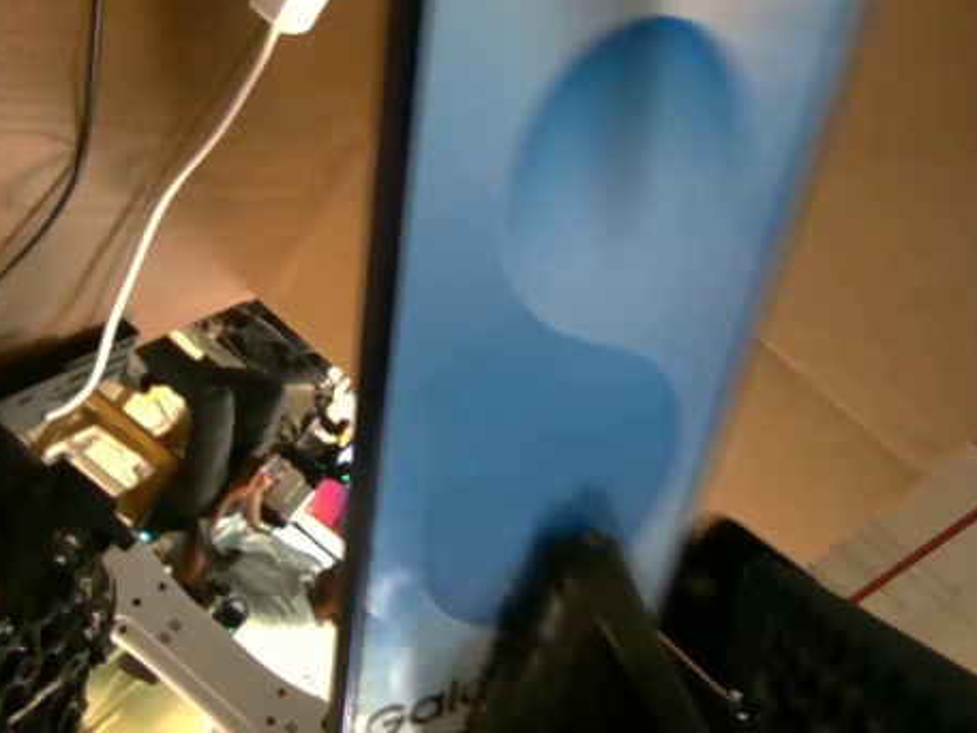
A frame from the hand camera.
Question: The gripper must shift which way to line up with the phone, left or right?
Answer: Right!

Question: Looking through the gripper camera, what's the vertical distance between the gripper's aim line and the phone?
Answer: 2.5 inches up relative to the gripper axis.

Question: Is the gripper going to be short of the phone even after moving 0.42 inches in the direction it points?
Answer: Yes.

